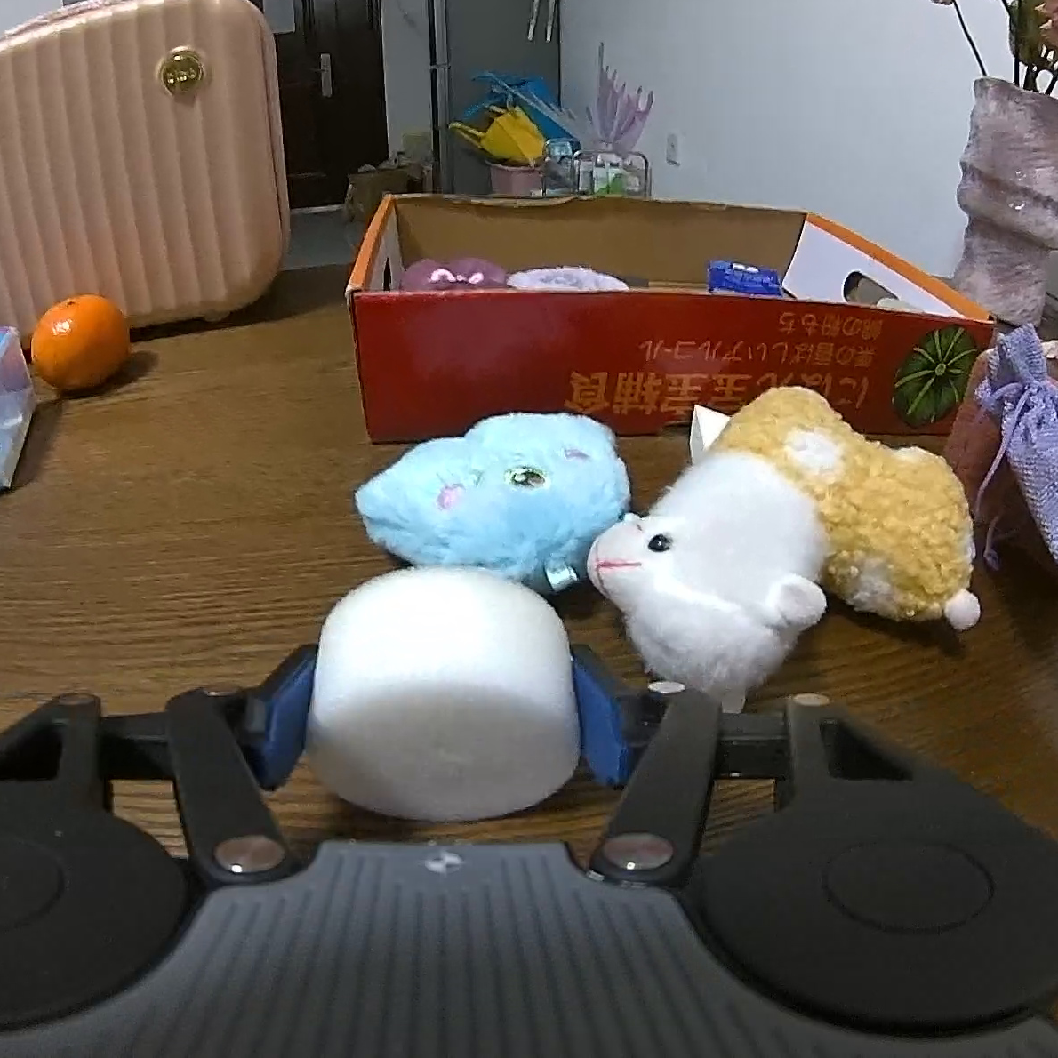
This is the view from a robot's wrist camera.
With the yellow-and-white plush as reference, answer right or left: where is the red cardboard box seen at 442,361 in the image? Return JSON.
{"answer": "left"}
If we moved the pink suitcase seen at 106,153 instead of the camera, which way sideways would it need to go to be horizontally centred in the photo? Return JSON.
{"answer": "right"}
If the robot picked up the yellow-and-white plush, would it need to carry it left or right to reach the white foam cylinder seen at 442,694? Return JSON.
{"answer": "left"}
Which is it for the red cardboard box seen at 442,361 to reach the yellow-and-white plush: farther from the camera, or closer to it? Return JSON.
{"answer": "closer"}
The gripper's maximum opening is 8 cm. Is the white foam cylinder narrow enough to go between the fingers? Return JSON.
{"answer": true}
Does the white foam cylinder need to move down or up in the image so that it reaches the red cardboard box seen at 442,361? Return JSON.
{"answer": "up"}
